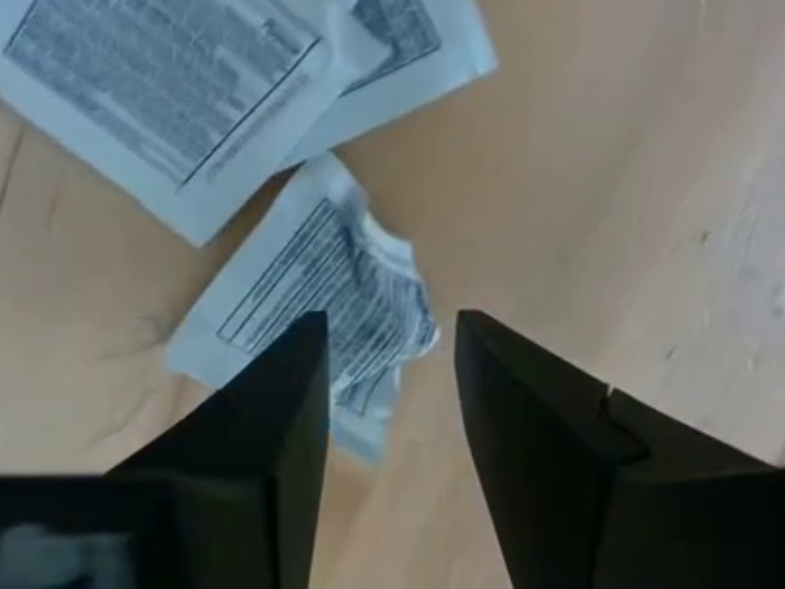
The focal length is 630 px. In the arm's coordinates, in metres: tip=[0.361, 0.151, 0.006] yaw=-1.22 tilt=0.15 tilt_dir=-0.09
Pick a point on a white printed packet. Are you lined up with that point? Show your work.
White printed packet: at (318, 261)
Going straight down, the gripper lands at: (399, 325)
Error right in the image ≈ -0.014 m
Error up in the image ≈ 0.014 m
Image right, in the arm's axes = (cos(yaw), sin(yaw)) = (cos(-1.22), sin(-1.22)) = (0.344, -0.939)
Image up, in the arm's axes = (-sin(yaw), cos(yaw)) = (0.939, 0.344)
Move = error right · image right + error up · image up = -0.014 · (0.344, -0.939) + 0.014 · (0.939, 0.344) = (0.008, 0.018) m
Target = tip + move = (0.361, 0.151) + (0.008, 0.018) = (0.369, 0.169) m
Distance to move = √(0.008² + 0.018²) = 0.01970 m
Lined up (within 0.02 m)? 0.01970 < 0.02, so yes
